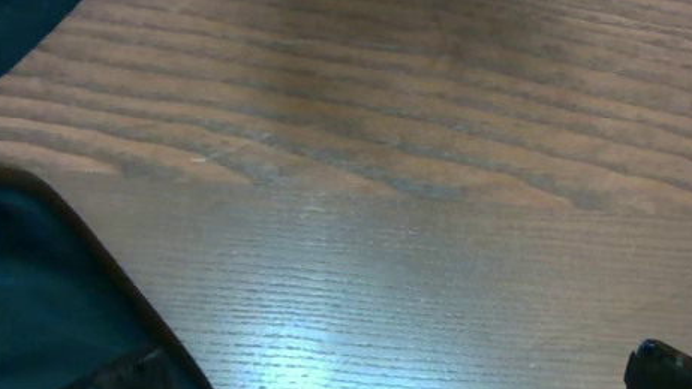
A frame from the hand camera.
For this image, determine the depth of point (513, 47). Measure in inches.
9.2
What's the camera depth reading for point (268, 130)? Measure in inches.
9.4
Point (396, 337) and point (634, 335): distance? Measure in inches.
5.0
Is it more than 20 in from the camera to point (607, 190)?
no
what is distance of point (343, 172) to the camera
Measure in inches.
9.4
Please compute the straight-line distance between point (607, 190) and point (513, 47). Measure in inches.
3.5
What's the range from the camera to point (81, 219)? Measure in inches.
9.6
